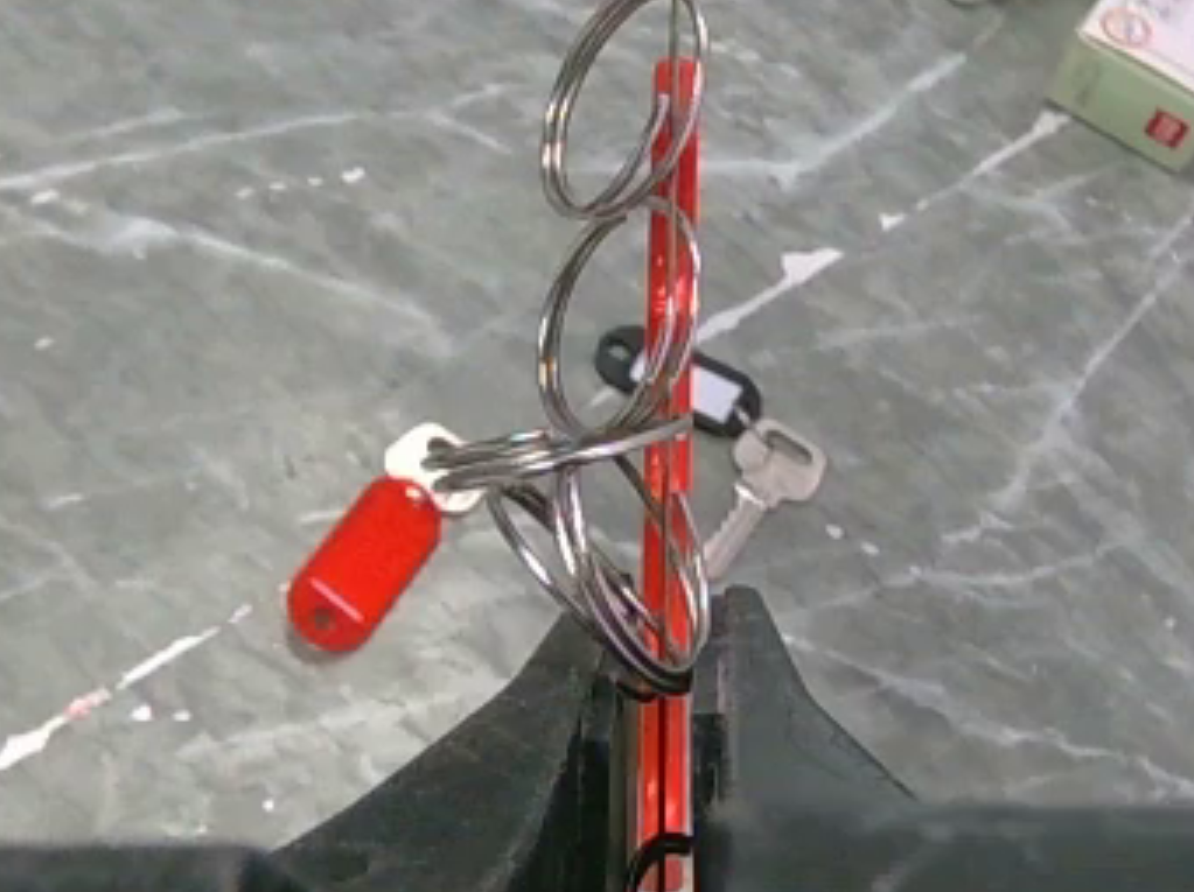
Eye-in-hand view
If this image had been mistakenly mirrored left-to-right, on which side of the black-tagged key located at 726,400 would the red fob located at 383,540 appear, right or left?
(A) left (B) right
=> (B)
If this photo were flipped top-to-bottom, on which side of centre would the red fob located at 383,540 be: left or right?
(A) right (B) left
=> (B)
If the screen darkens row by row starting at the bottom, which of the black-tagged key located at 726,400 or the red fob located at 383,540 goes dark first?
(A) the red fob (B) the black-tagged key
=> (A)
